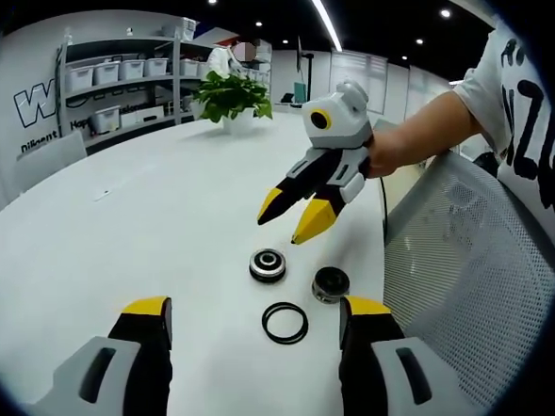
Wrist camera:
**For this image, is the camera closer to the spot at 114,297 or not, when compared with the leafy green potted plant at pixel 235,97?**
yes

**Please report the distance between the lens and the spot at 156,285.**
0.192 metres

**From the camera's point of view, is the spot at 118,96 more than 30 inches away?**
yes

